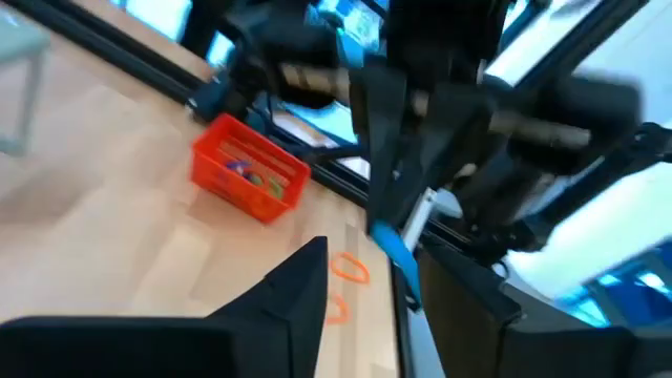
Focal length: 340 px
Operator: Estimate how far from the lens the spot at (371, 305) is.
a) 0.258m
b) 0.135m
c) 0.495m
Robot: c)
Operator: Depth reading at the spot at (337, 287)?
a) 0.238m
b) 0.059m
c) 0.479m
d) 0.118m
Robot: c)
Operator: Estimate the true distance between the spot at (625, 257) and the spot at (337, 287).
a) 5.885m
b) 2.891m
Robot: b)
